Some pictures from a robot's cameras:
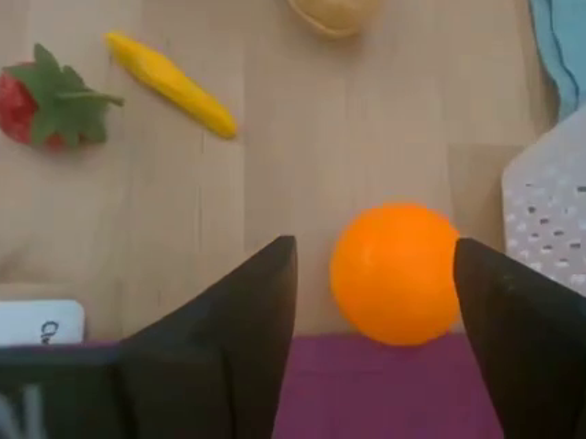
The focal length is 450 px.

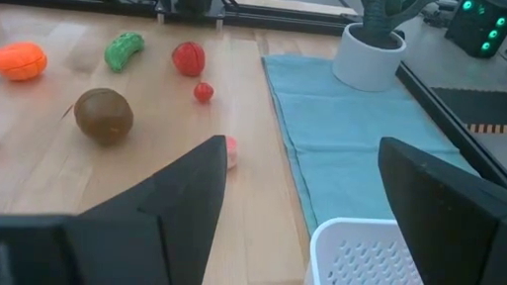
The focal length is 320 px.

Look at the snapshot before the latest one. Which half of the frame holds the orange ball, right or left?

right

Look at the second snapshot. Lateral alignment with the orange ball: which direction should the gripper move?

left

